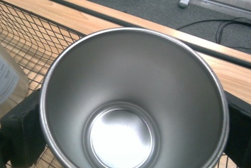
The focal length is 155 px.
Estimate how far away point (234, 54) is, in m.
0.242
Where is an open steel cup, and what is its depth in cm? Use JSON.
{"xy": [134, 100], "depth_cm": 11.1}
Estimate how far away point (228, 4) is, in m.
1.316
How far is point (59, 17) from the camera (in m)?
0.282
